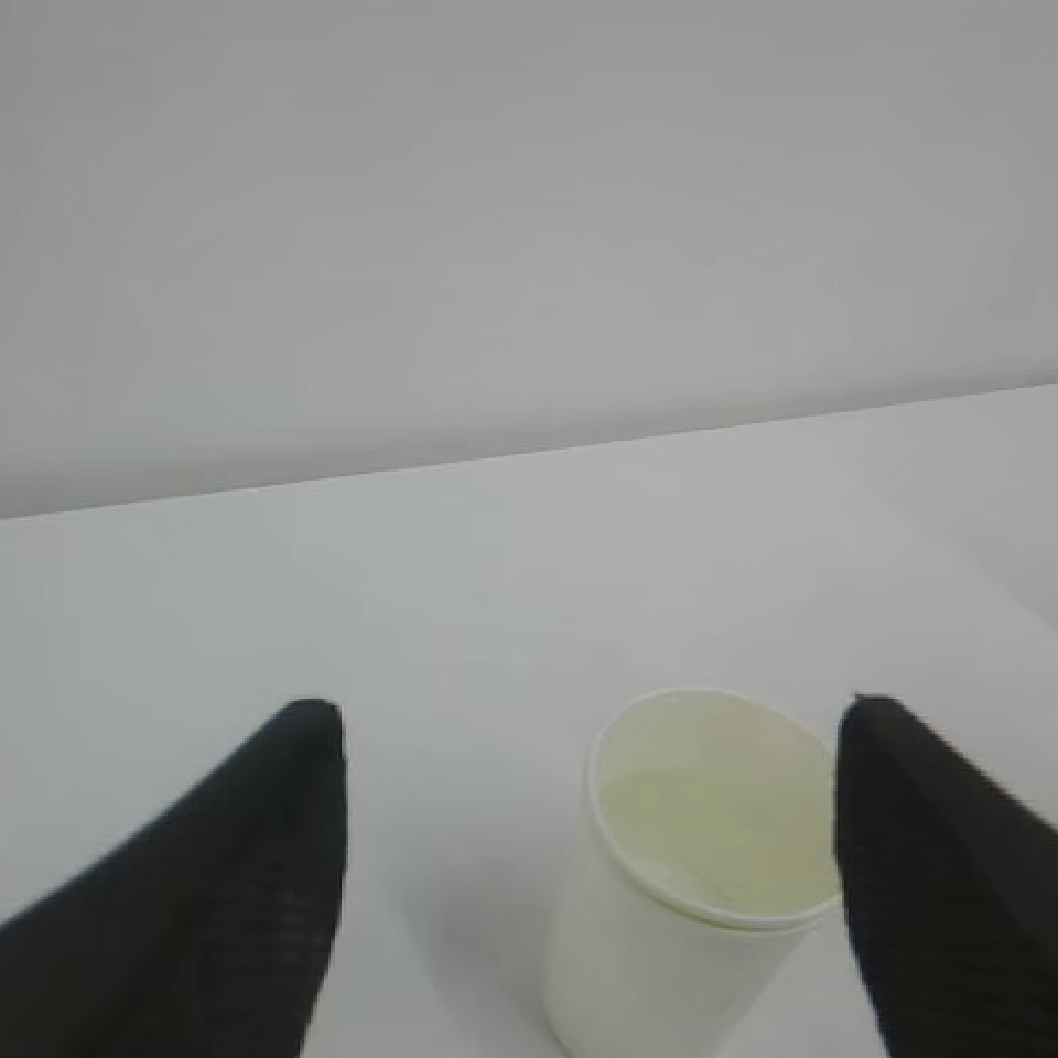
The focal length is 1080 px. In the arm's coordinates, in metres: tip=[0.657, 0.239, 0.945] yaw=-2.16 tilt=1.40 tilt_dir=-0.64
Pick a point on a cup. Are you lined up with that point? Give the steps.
Cup: at (699, 876)
Spot straight below the gripper: below the picture
Error right in the picture ~ 0.082 m
Error up in the picture ~ 0.133 m
Picture right, in the arm's axes = (cos(yaw), sin(yaw)) = (cos(-2.16), sin(-2.16)) = (-0.556, -0.831)
Picture up, in the arm's axes = (-sin(yaw), cos(yaw)) = (0.831, -0.556)
Move = error right * picture right + error up * picture up = 0.082 * (-0.556, -0.831) + 0.133 * (0.831, -0.556) = (0.065, -0.142) m
Target = tip + move = (0.657, 0.239) + (0.065, -0.142) = (0.722, 0.097) m
Distance to move = sqrt(0.065**2 + (-0.142)**2) = 0.156 m
Lined up (within 0.02 m)? 0.156 >= 0.02, so no
